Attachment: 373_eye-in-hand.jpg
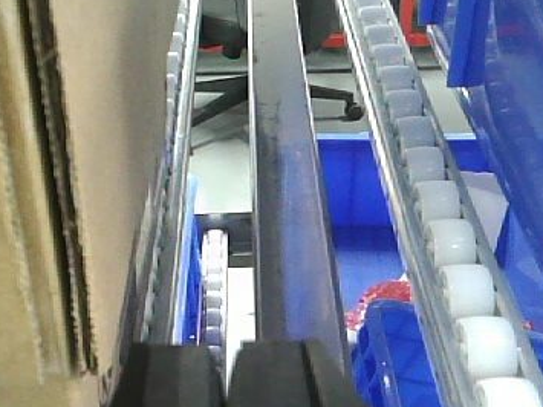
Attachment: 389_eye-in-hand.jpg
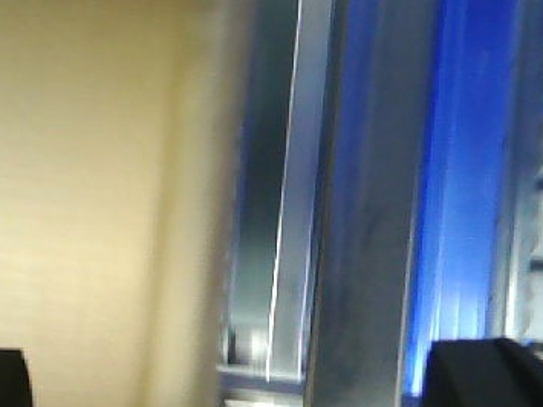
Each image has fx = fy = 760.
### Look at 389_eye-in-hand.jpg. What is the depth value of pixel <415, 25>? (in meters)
0.325 m or so.

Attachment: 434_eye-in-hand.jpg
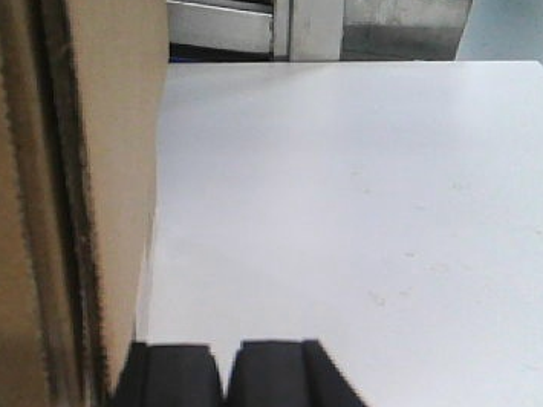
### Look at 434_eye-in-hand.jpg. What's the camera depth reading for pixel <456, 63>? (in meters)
Roughly 0.711 m.

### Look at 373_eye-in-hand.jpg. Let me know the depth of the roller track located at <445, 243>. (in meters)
Approximately 0.425 m.

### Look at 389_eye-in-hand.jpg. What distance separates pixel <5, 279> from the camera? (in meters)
About 0.300 m from the camera.

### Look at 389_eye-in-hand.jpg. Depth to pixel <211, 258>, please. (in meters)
That's 0.106 m.

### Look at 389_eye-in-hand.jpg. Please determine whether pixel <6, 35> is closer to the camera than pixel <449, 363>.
nope

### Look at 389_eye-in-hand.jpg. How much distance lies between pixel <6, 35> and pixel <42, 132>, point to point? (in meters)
Around 0.043 m.

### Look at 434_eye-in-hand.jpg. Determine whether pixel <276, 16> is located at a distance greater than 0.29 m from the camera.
yep

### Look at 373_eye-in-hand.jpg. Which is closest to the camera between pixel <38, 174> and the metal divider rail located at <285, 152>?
The closer one is pixel <38, 174>.

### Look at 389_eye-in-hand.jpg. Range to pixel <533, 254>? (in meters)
About 0.328 m from the camera.

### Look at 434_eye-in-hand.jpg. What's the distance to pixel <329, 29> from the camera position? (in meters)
It's 0.702 m away.

